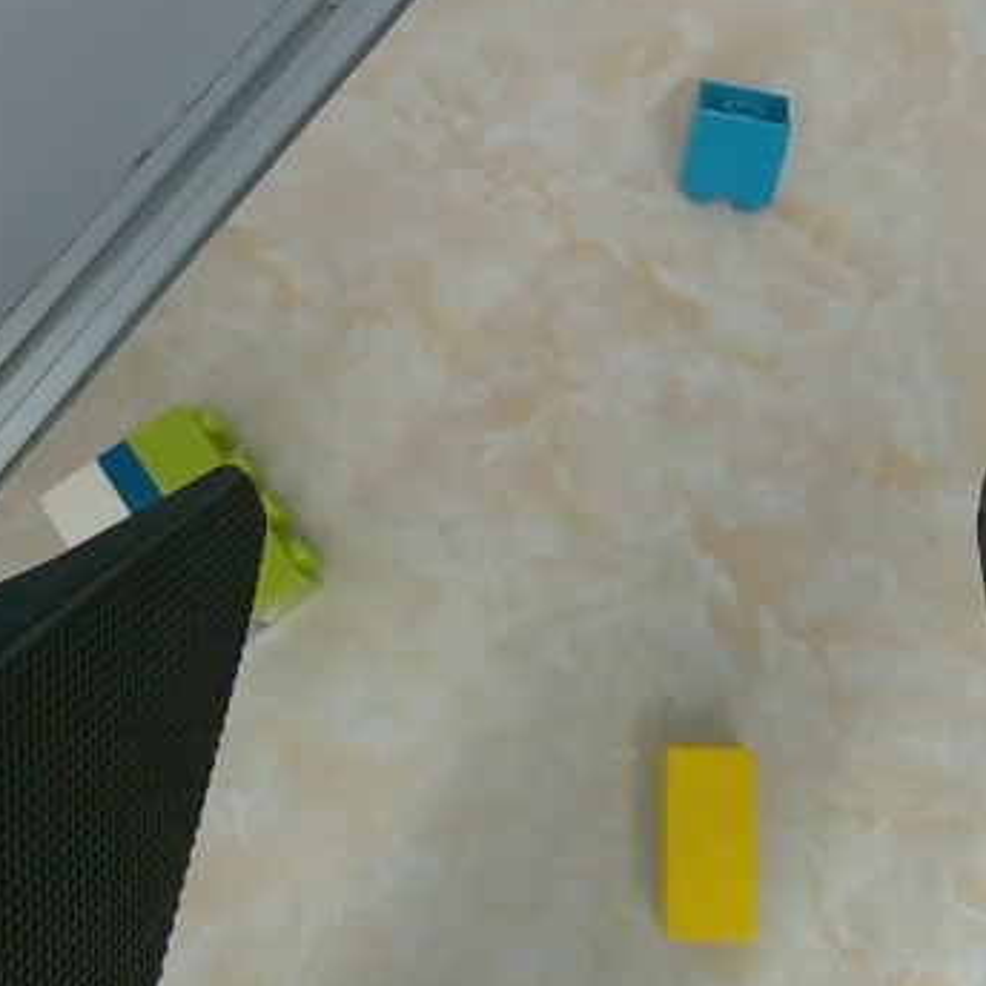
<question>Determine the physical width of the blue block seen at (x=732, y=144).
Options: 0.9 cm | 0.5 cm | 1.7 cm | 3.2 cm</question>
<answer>3.2 cm</answer>
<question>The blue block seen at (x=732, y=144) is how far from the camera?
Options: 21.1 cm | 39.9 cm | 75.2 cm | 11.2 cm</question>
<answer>39.9 cm</answer>
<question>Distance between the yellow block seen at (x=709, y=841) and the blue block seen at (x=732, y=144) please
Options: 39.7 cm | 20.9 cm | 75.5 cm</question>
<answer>20.9 cm</answer>
